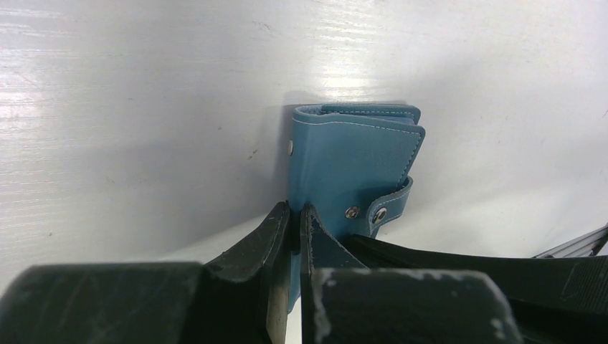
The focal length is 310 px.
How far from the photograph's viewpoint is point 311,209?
13.1 cm

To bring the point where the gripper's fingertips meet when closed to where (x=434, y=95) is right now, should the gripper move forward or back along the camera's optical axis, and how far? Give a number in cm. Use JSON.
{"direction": "forward", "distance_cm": 2.2}

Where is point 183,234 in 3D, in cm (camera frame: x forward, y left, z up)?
(14.0, 5.6, -2.7)

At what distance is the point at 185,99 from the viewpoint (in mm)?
111

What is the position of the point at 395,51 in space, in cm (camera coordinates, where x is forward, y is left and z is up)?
(14.4, -4.0, 5.8)

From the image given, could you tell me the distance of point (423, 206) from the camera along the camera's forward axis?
223 mm

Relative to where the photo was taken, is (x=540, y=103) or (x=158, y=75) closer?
(x=158, y=75)

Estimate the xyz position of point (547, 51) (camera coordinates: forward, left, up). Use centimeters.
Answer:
(20.0, -15.5, 8.0)

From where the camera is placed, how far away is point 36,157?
9.9 cm

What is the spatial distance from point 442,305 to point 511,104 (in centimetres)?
22.8

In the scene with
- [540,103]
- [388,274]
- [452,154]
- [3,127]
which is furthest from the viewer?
[540,103]

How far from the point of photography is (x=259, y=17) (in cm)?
10.9

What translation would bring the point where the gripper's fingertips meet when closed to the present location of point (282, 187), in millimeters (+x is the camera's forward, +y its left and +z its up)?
(5, 8, 11)

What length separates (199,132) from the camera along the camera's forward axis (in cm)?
12.0

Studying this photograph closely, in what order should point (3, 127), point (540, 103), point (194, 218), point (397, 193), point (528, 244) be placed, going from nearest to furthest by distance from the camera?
point (3, 127) < point (194, 218) < point (397, 193) < point (540, 103) < point (528, 244)

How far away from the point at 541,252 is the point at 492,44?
392 mm

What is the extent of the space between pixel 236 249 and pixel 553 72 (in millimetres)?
248

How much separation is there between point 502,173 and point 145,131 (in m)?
0.263

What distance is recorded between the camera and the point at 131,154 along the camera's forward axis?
112mm

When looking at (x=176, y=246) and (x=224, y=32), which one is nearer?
(x=224, y=32)

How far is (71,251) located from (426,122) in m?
0.182

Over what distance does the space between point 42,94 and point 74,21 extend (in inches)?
0.94

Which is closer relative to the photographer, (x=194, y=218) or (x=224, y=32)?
(x=224, y=32)

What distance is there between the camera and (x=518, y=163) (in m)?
0.259

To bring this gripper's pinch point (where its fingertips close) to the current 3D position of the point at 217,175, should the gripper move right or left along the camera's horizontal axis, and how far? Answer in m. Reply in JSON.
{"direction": "left", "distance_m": 0.034}

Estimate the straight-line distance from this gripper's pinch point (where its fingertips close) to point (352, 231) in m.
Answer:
0.040

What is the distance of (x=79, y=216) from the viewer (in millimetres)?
114
